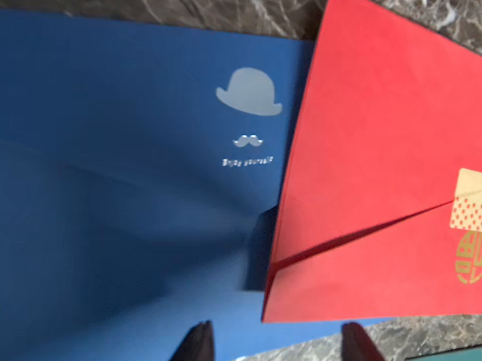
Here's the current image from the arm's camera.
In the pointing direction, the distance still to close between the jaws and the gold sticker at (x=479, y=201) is 70 millimeters.
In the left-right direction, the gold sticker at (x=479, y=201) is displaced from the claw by 101 millimeters right.
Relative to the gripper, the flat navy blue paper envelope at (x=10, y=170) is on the left.
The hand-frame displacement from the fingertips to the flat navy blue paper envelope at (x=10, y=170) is 71 millimeters left, 42 millimeters up and 16 millimeters forward.
